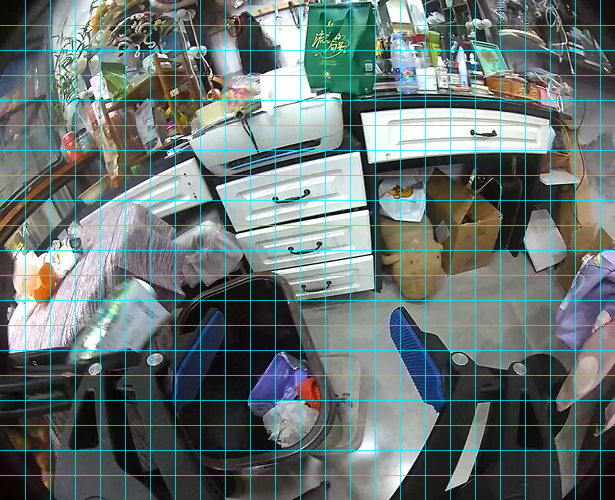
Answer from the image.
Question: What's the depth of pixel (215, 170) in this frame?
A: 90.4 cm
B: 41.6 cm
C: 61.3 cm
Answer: C

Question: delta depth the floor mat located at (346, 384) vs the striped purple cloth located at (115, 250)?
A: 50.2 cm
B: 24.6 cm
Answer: B

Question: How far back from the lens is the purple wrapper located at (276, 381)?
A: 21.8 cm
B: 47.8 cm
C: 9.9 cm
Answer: B

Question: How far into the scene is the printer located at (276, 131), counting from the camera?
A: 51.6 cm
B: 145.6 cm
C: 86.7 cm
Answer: A

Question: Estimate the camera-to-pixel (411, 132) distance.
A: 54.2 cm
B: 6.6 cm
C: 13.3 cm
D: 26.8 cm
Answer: A

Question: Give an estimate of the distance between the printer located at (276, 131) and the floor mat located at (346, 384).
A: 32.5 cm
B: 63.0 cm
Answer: B

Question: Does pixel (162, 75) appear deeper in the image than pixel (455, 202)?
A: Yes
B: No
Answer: B

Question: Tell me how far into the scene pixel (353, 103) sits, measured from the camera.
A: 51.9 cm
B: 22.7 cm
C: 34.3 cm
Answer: A

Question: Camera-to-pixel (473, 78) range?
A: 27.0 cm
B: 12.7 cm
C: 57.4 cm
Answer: C

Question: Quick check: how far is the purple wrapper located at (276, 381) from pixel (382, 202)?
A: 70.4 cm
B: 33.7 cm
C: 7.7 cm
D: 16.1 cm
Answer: A

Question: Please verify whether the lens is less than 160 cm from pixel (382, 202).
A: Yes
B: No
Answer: A

